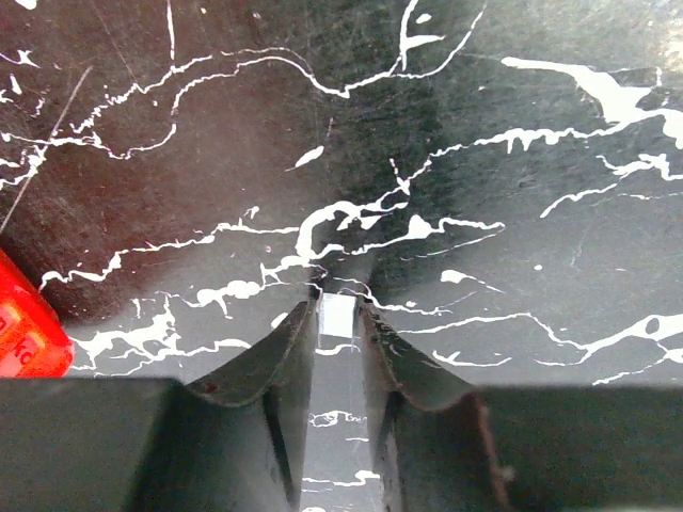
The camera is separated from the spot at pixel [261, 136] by 12.1cm.
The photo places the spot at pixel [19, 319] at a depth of 16.1cm.
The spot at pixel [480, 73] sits 10.1cm from the camera.
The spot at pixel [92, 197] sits 14.5cm from the camera.
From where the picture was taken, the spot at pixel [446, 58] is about 10.0cm away.
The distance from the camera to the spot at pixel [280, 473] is 6.6cm.
